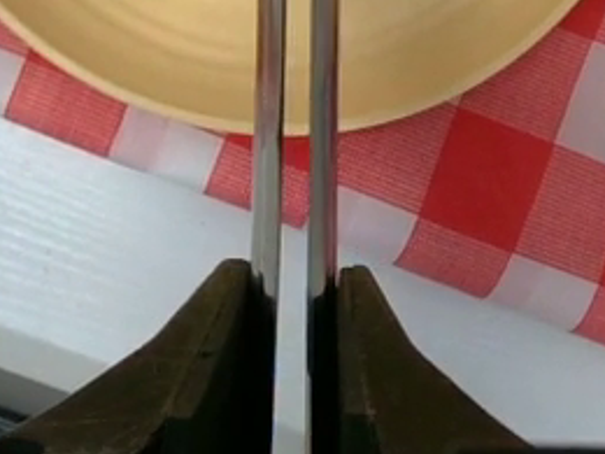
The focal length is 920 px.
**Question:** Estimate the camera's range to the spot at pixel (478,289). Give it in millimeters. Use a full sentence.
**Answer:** In camera coordinates, the spot at pixel (478,289) has a depth of 262 mm.

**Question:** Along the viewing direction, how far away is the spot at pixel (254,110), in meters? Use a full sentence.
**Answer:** The z-distance from the camera to the spot at pixel (254,110) is 0.230 m.

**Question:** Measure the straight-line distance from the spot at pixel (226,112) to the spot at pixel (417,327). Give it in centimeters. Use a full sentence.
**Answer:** From the spot at pixel (226,112) to the spot at pixel (417,327) it is 9.1 cm.

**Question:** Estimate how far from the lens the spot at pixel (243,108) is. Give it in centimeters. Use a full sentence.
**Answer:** From where the picture was taken, the spot at pixel (243,108) is about 23.3 cm away.

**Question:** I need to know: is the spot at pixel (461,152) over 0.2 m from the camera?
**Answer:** yes

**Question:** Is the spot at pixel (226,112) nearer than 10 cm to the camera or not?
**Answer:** no

